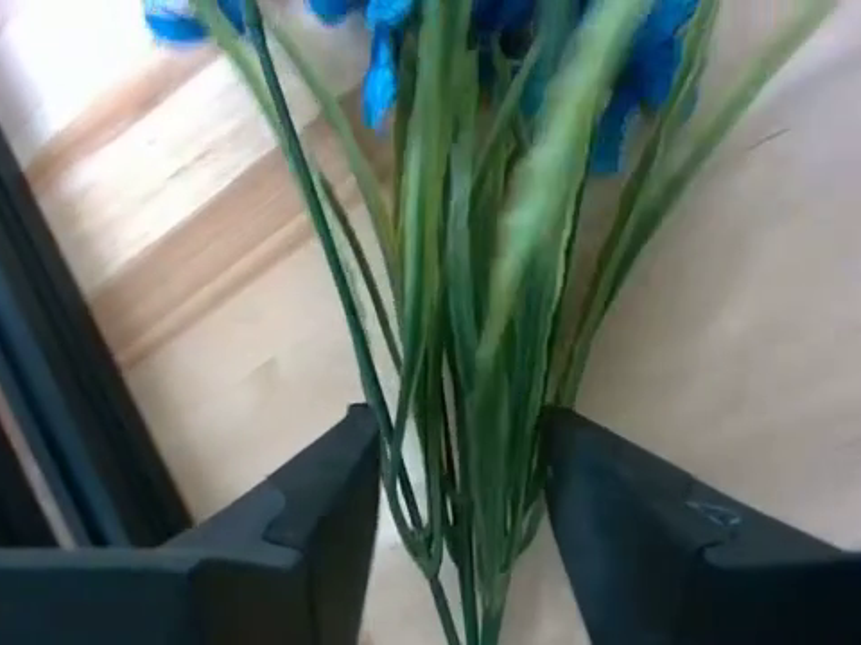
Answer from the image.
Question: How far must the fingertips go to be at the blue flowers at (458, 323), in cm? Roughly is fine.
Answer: 2 cm.

